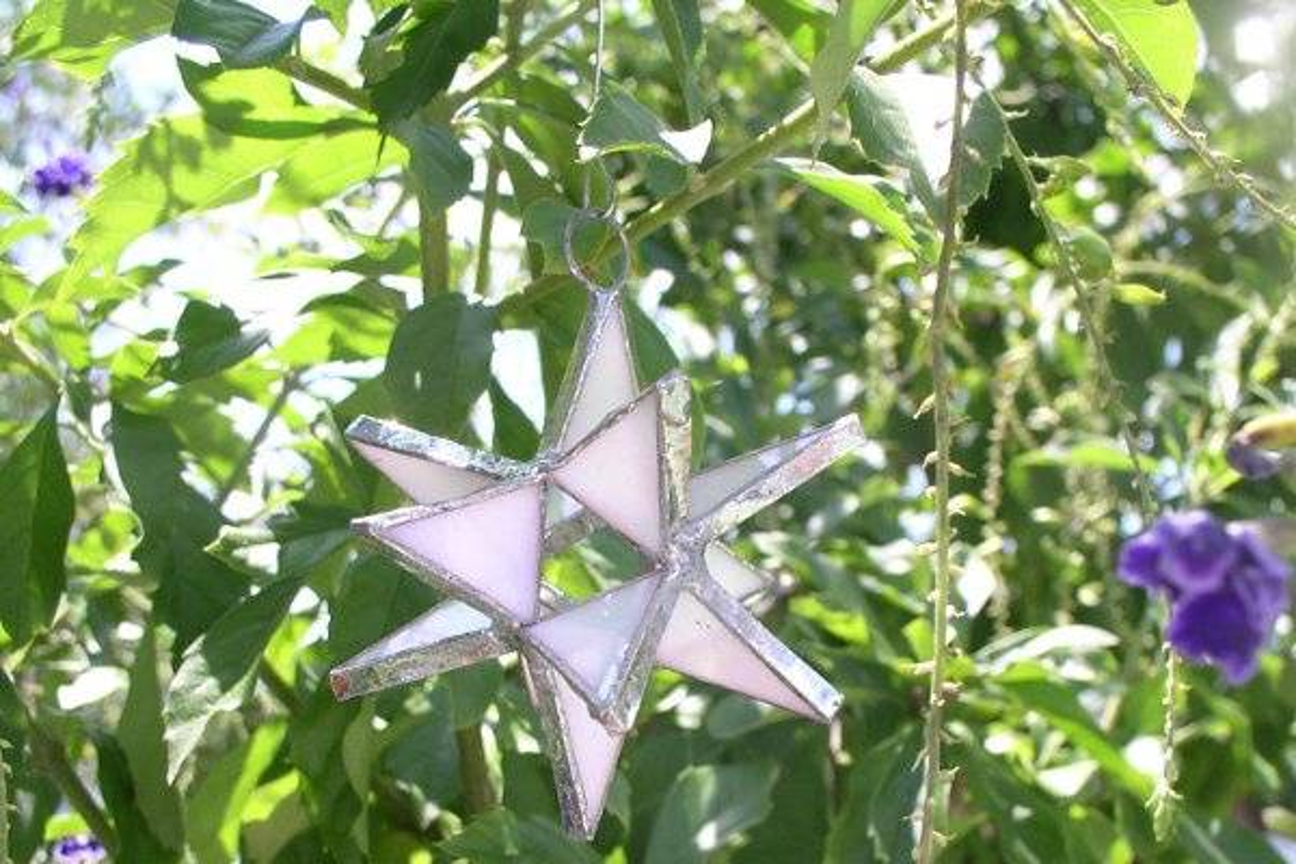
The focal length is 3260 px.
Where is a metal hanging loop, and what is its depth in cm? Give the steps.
Position in the image: (618, 238)
Edge pixels: (586, 208), (608, 290)
Span in pixels = sqrt((608 - 586)^2 + (290 - 208)^2) = 85 px
Real span: about 2.2 cm
Depth = focal length * real span / span in pixels = 3260 * 2.2 / 85 = 84.4 cm
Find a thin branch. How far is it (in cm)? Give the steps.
Position in the image: (1128, 435)
Edge pixels: (992, 98), (1167, 837)
Span in pixels = sqrt((1167 - 992)^2 + (837 - 98)^2) = 759 px
Real span: about 18.0 cm
Depth = focal length * real span / span in pixels = 3260 * 18.0 / 759 = 77.3 cm
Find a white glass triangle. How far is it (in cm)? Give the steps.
Position in the image: (482, 547)
Edge pixels: (381, 528), (538, 562)
Span in pixels = sqrt((538 - 381)^2 + (562 - 528)^2) = 161 px
Real span: about 3.8 cm
Depth = focal length * real span / span in pixels = 3260 * 3.8 / 161 = 76.9 cm
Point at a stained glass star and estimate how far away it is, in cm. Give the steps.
Position in the image: (623, 495)
Edge pixels: (368, 534), (856, 439)
Span in pixels = sqrt((856 - 368)^2 + (534 - 439)^2) = 497 px
Real span: about 11.9 cm
Depth = focal length * real span / span in pixels = 3260 * 11.9 / 497 = 78.1 cm
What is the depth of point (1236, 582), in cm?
61.0
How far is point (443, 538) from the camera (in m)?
0.76
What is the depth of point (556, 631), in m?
0.76
